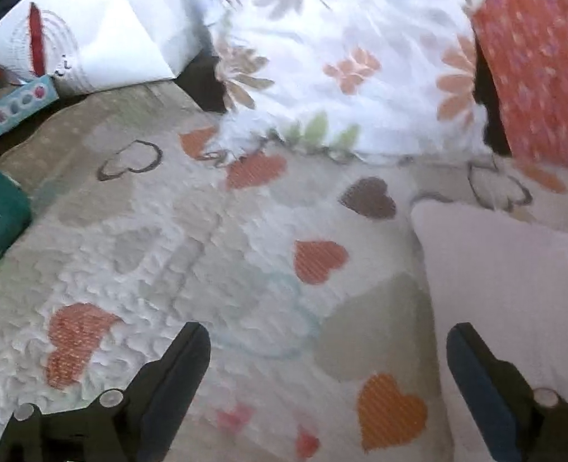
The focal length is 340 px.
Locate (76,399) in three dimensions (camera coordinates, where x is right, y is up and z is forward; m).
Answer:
(-0.171, -0.132, 0.214)

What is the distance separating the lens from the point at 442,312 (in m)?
0.270

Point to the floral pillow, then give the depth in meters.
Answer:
(350, 42), 0.432 meters

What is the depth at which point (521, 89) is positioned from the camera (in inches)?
17.72

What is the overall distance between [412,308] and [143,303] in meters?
0.244

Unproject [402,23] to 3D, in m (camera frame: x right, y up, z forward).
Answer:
(0.157, 0.292, 0.398)

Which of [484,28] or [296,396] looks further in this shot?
[484,28]

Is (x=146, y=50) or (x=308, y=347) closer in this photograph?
(x=308, y=347)

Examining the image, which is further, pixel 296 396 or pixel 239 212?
pixel 239 212

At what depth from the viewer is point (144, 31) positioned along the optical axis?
1.744ft

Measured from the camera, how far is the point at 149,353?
25.9 cm

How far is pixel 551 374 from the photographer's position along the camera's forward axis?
0.656ft

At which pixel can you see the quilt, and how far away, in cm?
(199, 249), 35.6 cm

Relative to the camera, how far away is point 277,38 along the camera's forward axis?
1.541ft

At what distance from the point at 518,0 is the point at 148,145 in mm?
651

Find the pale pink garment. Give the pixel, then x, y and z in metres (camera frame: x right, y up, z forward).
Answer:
(518, 299), at (0.219, -0.066, 0.265)

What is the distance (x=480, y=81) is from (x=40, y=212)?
710mm

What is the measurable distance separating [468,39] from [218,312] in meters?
0.484

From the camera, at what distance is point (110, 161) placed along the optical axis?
491mm

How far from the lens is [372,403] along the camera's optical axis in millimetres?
220
